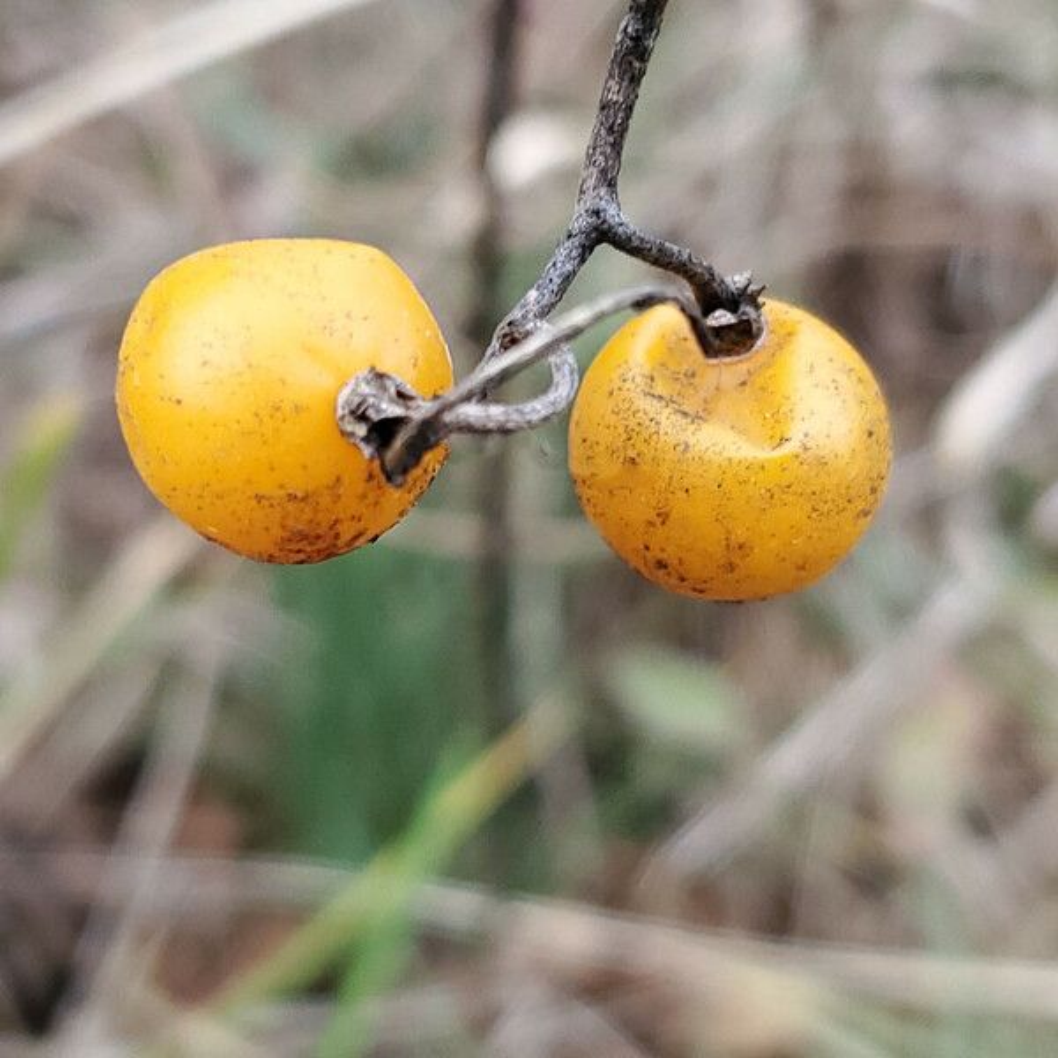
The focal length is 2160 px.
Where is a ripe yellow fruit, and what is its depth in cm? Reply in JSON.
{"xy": [272, 394], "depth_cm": 8.0}
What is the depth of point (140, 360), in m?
0.083
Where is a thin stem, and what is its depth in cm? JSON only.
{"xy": [478, 383], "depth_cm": 7.7}
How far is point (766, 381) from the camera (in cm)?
9.0
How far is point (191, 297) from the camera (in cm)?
8.2
